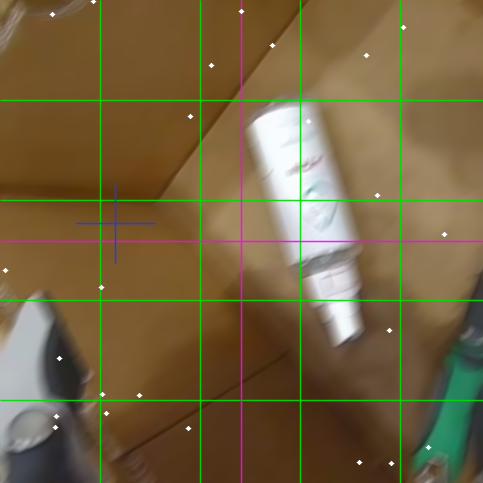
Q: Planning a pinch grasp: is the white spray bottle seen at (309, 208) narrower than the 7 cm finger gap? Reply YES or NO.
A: YES.
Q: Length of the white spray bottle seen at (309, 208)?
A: 13.5 cm.
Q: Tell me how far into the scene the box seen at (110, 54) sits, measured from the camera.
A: 20.8 cm.
